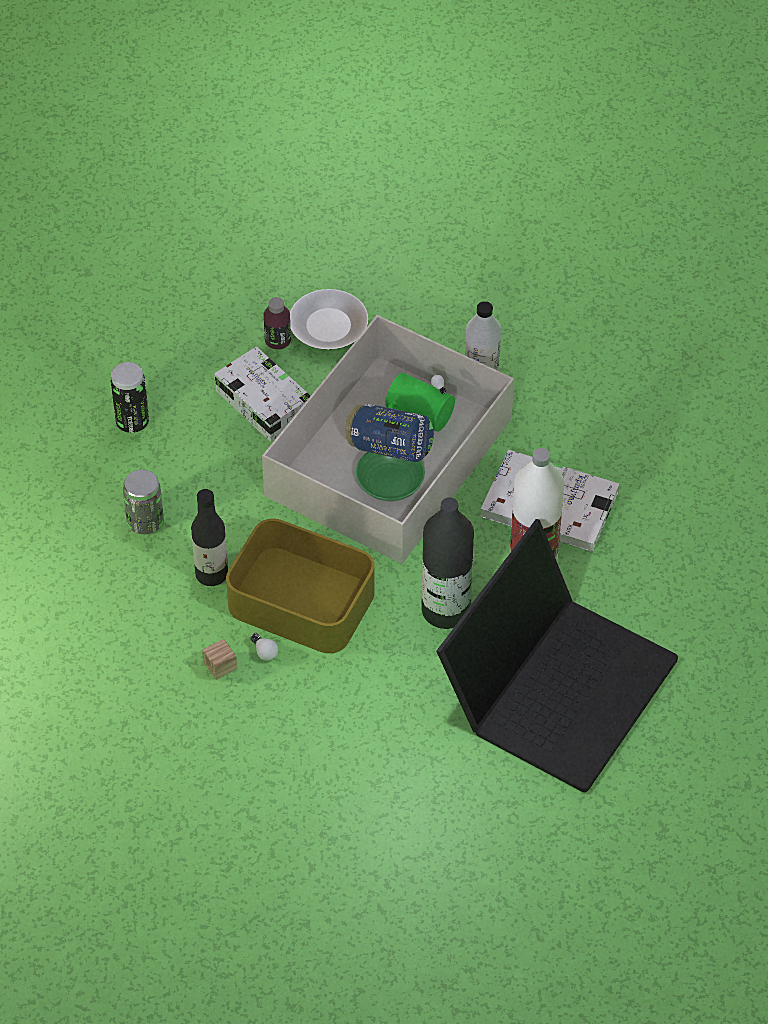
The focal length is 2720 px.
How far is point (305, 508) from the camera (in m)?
5.009
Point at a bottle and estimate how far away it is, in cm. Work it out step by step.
Position in the image: (538, 499)
Opposite edges: (513, 501), (561, 505)
Apparent size = sqrt((561 - 513)^2 + (505 - 501)^2) = 48 px
Actual size: about 8.4 cm
Depth = focal length * actual size / apparent size = 2720 * 8.4 / 48 = 476.0 cm
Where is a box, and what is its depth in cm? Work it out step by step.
Position in the image: (260, 392)
Opposite edges: (239, 412), (279, 368)
Apparent size = sqrt((279 - 239)^2 + (412 - 368)^2) = 59 px
Actual size: about 11.5 cm
Depth = focal length * actual size / apparent size = 2720 * 11.5 / 59 = 530.2 cm
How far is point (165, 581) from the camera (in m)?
4.940
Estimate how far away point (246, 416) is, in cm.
515.8
